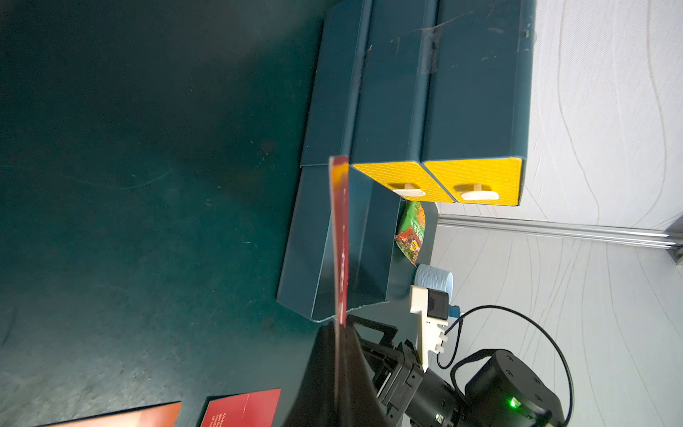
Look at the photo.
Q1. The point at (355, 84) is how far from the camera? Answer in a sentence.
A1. Seen from the camera, the point at (355, 84) lies at a depth of 26.0 cm.

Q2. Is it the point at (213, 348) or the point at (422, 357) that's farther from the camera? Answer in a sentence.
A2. Of the point at (213, 348) and the point at (422, 357), the more distant from the viewpoint is the point at (422, 357).

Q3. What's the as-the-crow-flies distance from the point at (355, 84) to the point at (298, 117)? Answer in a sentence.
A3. In the real scene, the point at (355, 84) and the point at (298, 117) are separated by 7.4 cm, point to point.

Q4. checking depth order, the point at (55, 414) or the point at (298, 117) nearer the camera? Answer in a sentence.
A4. Of the point at (55, 414) and the point at (298, 117), nearest the camera position is the point at (55, 414).

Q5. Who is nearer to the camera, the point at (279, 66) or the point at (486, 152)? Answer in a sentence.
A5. Comparing the point at (279, 66) and the point at (486, 152), the smaller distance from the camera belongs to the point at (486, 152).

